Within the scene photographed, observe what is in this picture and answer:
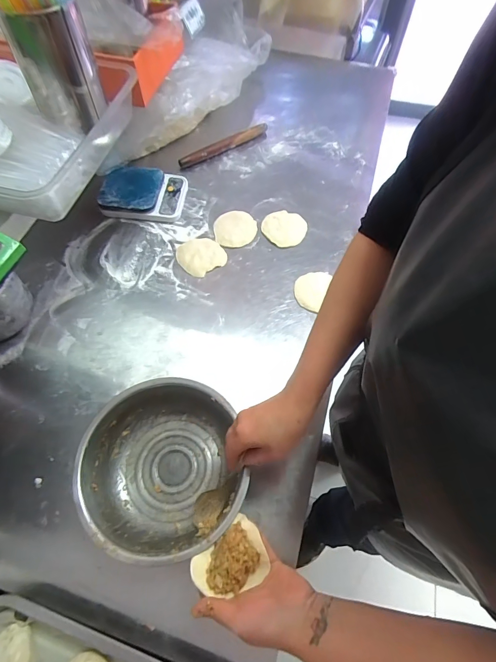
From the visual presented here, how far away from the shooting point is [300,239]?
772 mm

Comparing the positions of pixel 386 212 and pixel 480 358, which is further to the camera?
pixel 386 212

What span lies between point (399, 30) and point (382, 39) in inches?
19.94

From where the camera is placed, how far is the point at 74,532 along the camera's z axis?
1.722 feet

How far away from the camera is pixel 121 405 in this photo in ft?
1.737

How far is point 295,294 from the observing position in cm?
69.7

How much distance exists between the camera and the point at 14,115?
0.500 meters

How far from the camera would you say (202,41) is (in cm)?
80.1

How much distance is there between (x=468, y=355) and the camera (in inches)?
8.19

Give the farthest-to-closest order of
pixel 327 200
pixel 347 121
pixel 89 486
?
pixel 347 121 → pixel 327 200 → pixel 89 486

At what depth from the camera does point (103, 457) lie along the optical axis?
53.1 cm

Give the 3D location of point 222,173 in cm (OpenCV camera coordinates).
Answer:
(-6.2, -38.1, 86.3)

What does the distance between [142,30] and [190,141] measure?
1.485 ft

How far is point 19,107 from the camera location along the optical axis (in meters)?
0.517

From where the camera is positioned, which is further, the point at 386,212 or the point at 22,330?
the point at 22,330

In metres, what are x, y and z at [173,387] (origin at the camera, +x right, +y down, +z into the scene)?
(-0.114, 0.087, 0.544)

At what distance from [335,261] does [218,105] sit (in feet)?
1.672

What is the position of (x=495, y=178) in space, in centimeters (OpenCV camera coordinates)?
(14.0, -8.6, 20.0)

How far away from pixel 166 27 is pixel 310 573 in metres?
1.367

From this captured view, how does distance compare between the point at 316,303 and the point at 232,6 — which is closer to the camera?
the point at 316,303

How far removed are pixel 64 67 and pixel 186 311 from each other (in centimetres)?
39.9

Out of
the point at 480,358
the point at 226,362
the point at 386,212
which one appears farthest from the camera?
the point at 226,362

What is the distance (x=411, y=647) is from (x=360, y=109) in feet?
3.784
